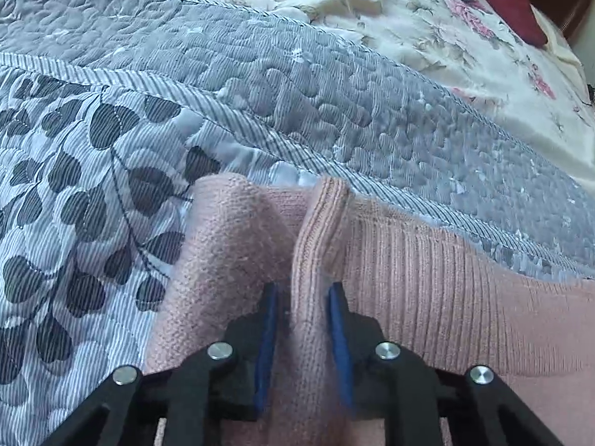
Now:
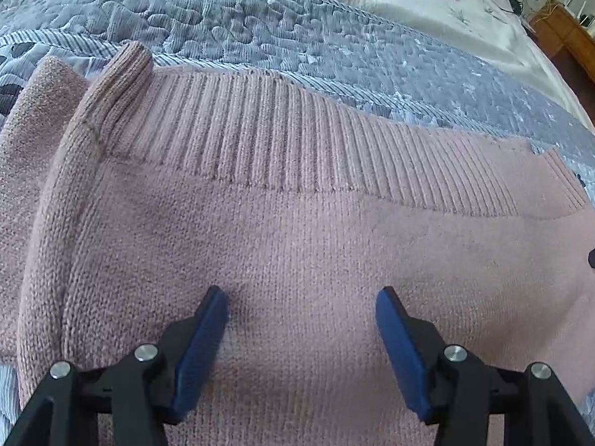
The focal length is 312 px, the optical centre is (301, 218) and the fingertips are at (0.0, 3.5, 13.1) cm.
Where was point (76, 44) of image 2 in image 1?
[238, 125]
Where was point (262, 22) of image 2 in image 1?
[421, 134]
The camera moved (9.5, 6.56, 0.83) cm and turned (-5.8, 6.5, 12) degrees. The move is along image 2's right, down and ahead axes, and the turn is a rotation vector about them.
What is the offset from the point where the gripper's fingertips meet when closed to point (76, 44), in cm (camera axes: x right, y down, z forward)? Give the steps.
In image 1: (238, 125)
Lens distortion: too large to triangulate
Depth ≈ 15.5 cm
Right of the camera ≈ -16.3 cm
Down from the camera ≈ -12.7 cm
Offset = (right, down, depth) − fingertips = (-16.3, -12.7, 15.5) − (0.0, 3.5, 13.1) = (-16.3, -16.2, 2.4) cm
Between the fingers? no
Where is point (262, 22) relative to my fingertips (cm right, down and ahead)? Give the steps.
In image 1: (421, 134)
Lens distortion: too large to triangulate
Depth ≈ 25.2 cm
Right of the camera ≈ -3.7 cm
Down from the camera ≈ -18.6 cm
Offset = (right, down, depth) − fingertips = (-3.7, -18.6, 25.2) − (0.0, 3.5, 13.1) = (-3.7, -22.1, 12.1) cm
Between the fingers? no
